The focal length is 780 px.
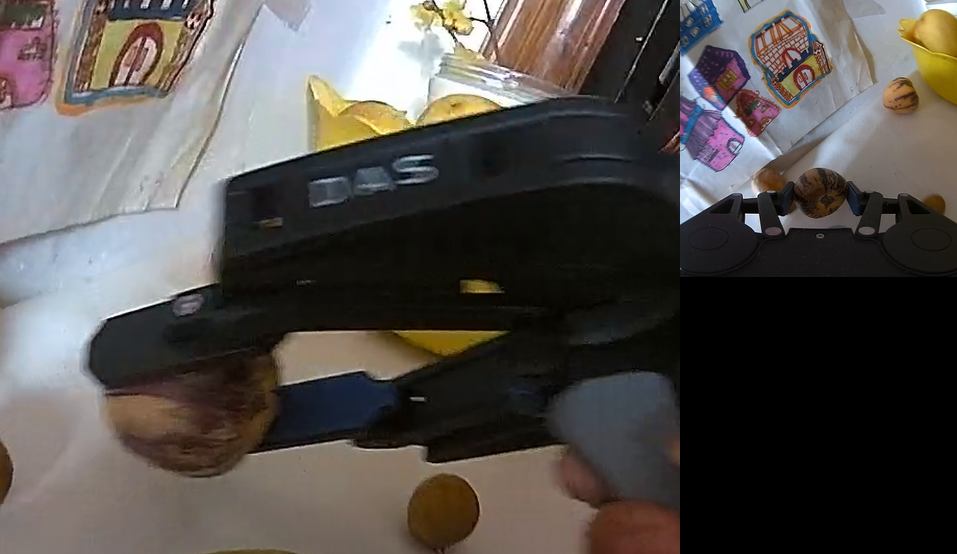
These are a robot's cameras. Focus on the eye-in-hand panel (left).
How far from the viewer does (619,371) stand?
6.06 inches

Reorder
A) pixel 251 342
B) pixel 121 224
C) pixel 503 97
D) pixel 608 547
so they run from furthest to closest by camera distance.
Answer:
1. pixel 503 97
2. pixel 121 224
3. pixel 251 342
4. pixel 608 547

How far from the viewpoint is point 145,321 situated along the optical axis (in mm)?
177

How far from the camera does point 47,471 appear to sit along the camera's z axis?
202 millimetres

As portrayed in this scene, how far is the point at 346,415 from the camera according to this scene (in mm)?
212

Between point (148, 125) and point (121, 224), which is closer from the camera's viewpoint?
point (148, 125)

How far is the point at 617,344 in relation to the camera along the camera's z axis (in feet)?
0.502

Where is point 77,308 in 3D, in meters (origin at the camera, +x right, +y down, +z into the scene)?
(-0.102, 0.010, 0.291)

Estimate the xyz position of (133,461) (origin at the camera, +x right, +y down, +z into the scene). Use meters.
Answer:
(-0.063, 0.055, 0.226)

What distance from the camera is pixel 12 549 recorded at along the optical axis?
0.558ft

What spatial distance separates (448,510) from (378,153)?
166mm

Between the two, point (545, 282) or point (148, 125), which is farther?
point (148, 125)

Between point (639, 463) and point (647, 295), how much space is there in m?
0.033

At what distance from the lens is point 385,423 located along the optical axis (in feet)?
0.698

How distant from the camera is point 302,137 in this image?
476mm

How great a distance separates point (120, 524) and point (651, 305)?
0.485 feet

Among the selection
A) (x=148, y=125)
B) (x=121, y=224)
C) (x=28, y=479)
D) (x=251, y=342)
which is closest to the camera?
(x=251, y=342)

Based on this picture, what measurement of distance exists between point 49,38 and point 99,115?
48 millimetres

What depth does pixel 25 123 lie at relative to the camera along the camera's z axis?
22.3cm

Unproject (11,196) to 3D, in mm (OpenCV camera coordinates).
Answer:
(-104, -29, 233)

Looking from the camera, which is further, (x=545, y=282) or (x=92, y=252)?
(x=92, y=252)

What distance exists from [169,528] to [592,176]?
152mm
